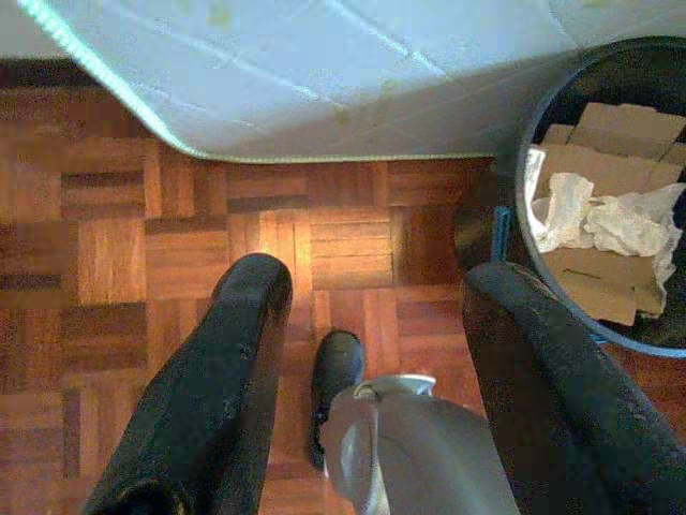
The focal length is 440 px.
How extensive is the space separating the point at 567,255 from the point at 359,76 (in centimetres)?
31.5

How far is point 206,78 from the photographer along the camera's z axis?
388 millimetres

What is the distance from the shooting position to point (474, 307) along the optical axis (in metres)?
0.098

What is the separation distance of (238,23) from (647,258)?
50.1cm

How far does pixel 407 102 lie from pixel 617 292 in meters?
0.308

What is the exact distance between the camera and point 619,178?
513 millimetres

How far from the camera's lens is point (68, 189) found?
0.648 metres

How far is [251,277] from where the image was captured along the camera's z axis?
8.8 cm

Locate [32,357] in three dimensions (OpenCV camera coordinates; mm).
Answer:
(-455, 146, 632)

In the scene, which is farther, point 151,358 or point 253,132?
point 151,358

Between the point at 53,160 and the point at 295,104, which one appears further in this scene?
the point at 53,160

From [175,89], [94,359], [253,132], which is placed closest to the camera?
[175,89]

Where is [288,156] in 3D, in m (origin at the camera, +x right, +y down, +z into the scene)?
(-0.082, -0.149, 0.641)

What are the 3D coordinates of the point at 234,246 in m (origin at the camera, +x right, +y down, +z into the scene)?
(-0.165, -0.017, 0.650)

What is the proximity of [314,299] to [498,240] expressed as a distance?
0.327 metres

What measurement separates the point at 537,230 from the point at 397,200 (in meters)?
0.225

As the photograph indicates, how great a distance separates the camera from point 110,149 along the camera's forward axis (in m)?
0.652

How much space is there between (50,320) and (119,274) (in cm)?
11.9

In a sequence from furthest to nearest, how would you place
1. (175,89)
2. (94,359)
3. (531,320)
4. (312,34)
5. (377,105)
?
(94,359)
(377,105)
(175,89)
(312,34)
(531,320)

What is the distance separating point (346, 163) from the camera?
0.668 m

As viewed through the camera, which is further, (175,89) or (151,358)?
(151,358)

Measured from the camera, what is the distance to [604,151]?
1.689ft

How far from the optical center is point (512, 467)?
0.078 meters
